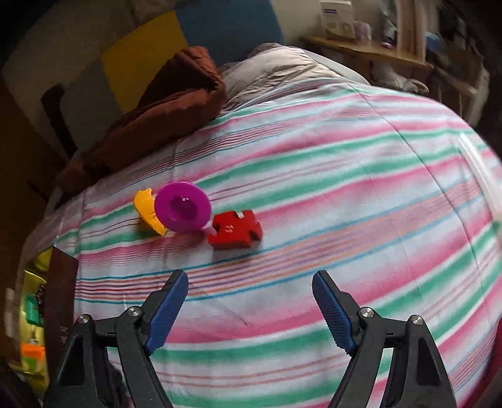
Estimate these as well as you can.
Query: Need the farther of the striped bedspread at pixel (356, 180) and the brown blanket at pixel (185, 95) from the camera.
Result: the brown blanket
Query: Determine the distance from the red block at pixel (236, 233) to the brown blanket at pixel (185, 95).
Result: around 242mm
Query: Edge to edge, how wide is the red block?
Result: around 40mm
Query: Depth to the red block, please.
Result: around 166mm
